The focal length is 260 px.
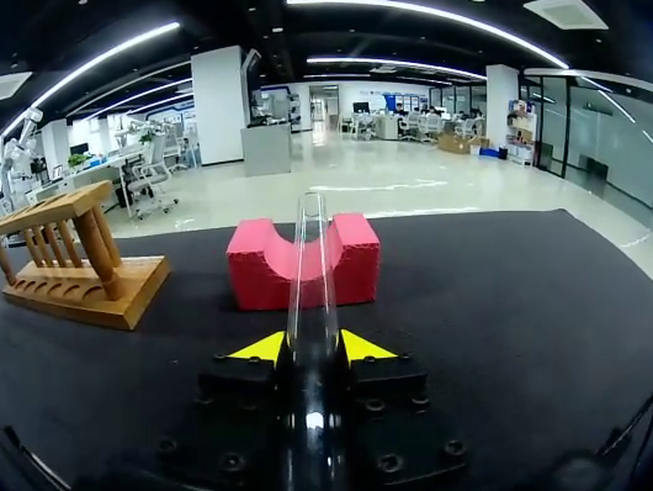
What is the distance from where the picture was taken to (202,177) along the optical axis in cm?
391.7

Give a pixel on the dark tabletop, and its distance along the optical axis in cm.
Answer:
(534, 321), 11.7 cm

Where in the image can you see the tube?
(312, 260)

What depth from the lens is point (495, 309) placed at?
13.2 centimetres

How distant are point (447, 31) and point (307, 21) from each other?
253.7 cm

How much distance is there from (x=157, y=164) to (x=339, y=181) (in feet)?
7.50

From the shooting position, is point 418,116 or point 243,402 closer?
point 243,402

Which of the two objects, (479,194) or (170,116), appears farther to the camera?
(170,116)

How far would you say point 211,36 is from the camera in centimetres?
306.4

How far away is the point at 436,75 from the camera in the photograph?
4.87 meters

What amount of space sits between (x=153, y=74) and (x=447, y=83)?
672.2cm

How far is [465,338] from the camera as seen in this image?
0.12 m

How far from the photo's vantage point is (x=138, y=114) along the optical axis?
4443 millimetres

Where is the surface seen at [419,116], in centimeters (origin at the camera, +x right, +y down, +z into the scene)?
(215.3, -293.9, 518.7)

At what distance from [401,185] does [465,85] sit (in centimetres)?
437.6

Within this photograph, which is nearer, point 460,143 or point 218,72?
point 218,72

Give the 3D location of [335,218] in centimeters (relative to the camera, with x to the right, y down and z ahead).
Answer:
(0.5, -1.5, 14.9)

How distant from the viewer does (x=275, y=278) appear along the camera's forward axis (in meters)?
0.13

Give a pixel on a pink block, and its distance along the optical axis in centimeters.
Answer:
(359, 268), 13.4 centimeters

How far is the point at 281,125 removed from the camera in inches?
132.02
